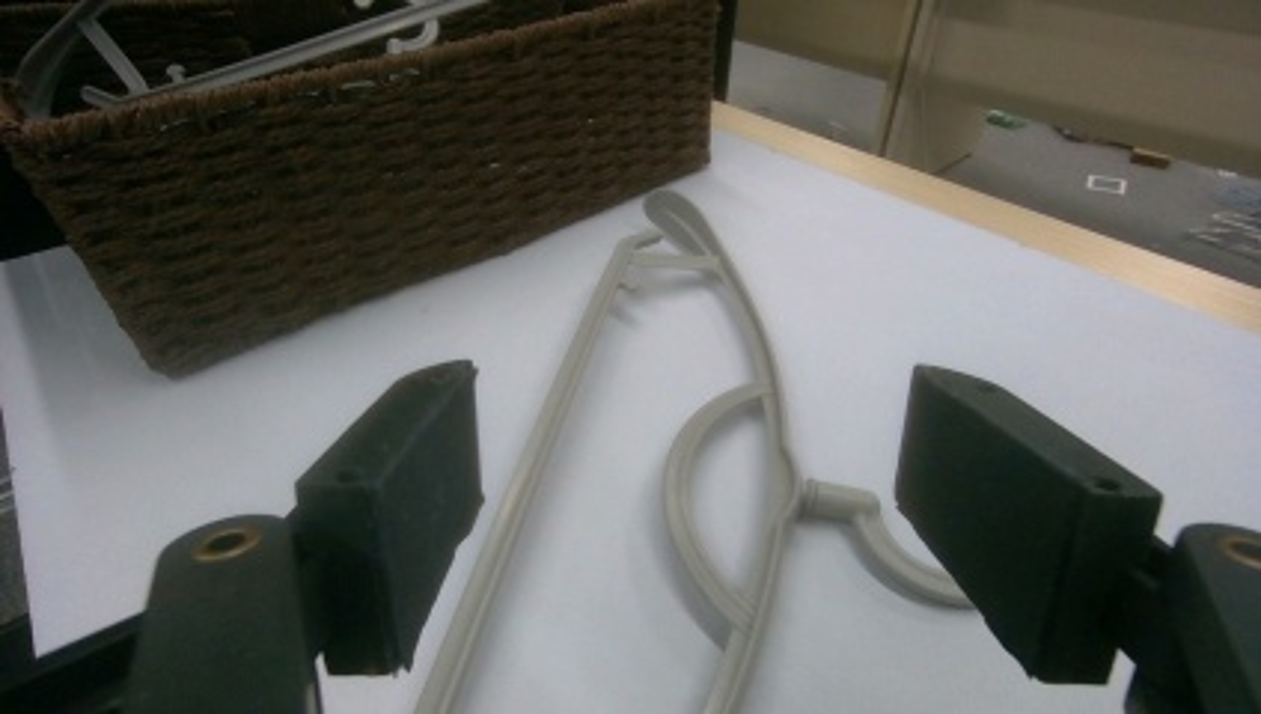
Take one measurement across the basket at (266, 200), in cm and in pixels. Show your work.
True size ~ 36.5 cm
Opposite edges: (66, 238), (706, 120)
Size in pixels = sqrt((706 - 66)**2 + (238 - 120)**2) = 651 px
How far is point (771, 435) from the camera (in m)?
0.270
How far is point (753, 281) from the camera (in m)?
0.370
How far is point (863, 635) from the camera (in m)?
0.211
